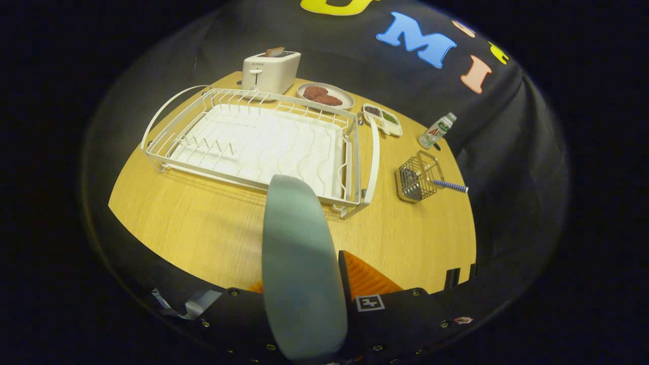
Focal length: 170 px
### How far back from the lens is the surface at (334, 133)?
Around 406 millimeters.

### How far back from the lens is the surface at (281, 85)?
Around 390 millimeters.

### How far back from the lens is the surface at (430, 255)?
Around 297 millimeters.

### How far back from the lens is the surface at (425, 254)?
Around 295 millimeters.

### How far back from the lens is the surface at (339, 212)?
Around 297 millimeters.

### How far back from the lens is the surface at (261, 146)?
Around 322 millimeters.

